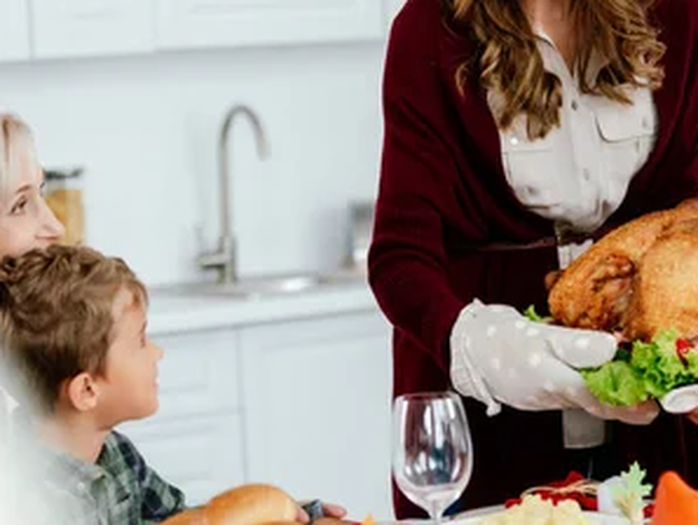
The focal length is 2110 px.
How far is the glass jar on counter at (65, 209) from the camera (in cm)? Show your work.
Edges: (64, 167), (66, 243)
Physical size ~ 18.4 cm
Apparent size = sqrt((66 - 64)**2 + (243 - 167)**2) = 76 px
Depth = focal length * physical size / apparent size = 2110 * 18.4 / 76 = 510.8 cm
